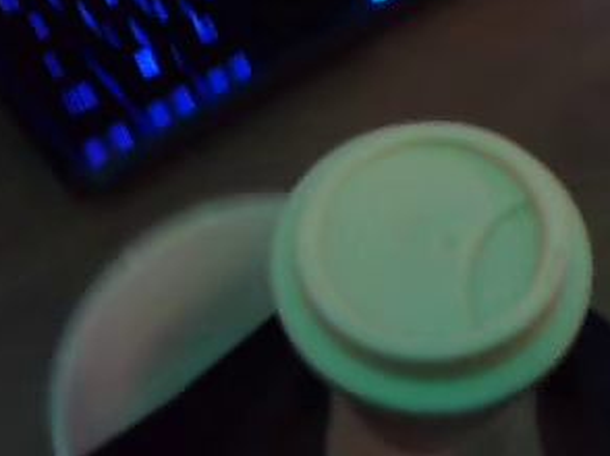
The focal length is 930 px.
The cup at (432,249) is roughly 0.031 m across.
